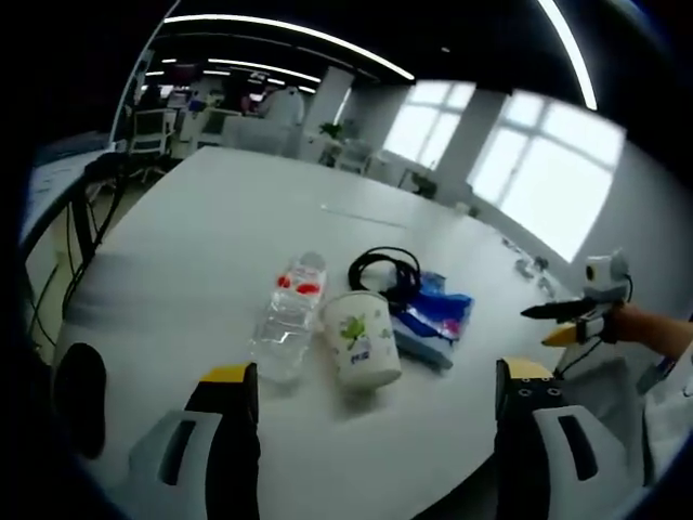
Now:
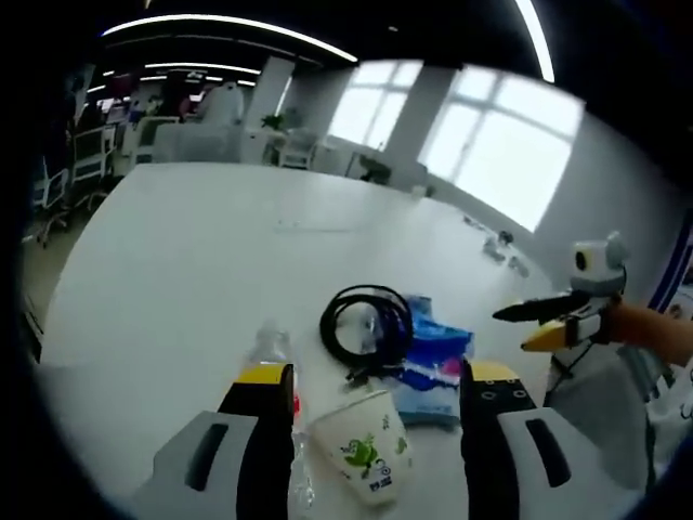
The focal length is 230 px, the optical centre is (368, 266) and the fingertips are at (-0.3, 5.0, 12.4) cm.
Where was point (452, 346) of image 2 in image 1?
[452, 307]
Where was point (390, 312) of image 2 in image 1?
[406, 270]
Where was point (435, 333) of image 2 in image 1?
[440, 294]
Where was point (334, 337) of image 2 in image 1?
[358, 278]
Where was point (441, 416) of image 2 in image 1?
[429, 351]
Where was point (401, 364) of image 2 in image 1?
[406, 308]
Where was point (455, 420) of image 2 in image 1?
[443, 361]
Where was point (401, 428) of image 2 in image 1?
[388, 325]
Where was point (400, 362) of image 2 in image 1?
[405, 306]
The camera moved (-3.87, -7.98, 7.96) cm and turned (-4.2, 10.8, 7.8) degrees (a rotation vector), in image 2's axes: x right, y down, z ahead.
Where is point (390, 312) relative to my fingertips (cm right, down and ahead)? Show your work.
Match in image 1: (406, 270)
Lens distortion: small
Corrected for the turn = (406, 270) rotated by (4.2, -10.8, -7.8) degrees = (361, 251)
Disparity in y = 251 - 312 = -61 px
Pixels from centre = 251 - 266 = -15 px
Depth = (focal length * move down - pixels from centre * move ahead) / disparity = (230 * (-7.98) - (-15) * 7.96) / (-61) = (-1835.4 - (-119.4)) / (-61) = -1716 / (-61) = 28.1 cm
Right of the camera ≈ 2.7 cm
Down from the camera ≈ 5.8 cm
From the fingertips = (right, down, depth) - fingertips = (2.7, 5.8, 28.1) - (-0.3, 5.0, 12.4) = (3.0, 0.8, 15.7) cm
Would the fingertips close on that exact spot? no
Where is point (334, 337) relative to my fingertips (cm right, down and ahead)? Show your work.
Match in image 1: (358, 278)
Lens distortion: small
Corrected for the turn = (358, 278) rotated by (4.2, -10.8, -7.8) degrees = (314, 266)
Disparity in y = 266 - 337 = -71 px
Pixels from centre = 266 - 266 = 0 px
Depth = (focal length * move down - pixels from centre * move ahead) / disparity = (230 * (-7.98) - 0 * 7.96) / (-71) = (-1835.4 - 0) / (-71) = -1835.4 / (-71) = 25.9 cm
Right of the camera ≈ -4.1 cm
Down from the camera ≈ 8.3 cm
From the fingertips = (right, down, depth) - fingertips = (-4.1, 8.3, 25.9) - (-0.3, 5.0, 12.4) = (-3.8, 3.3, 13.5) cm
Would the fingertips close on that exact spot? no
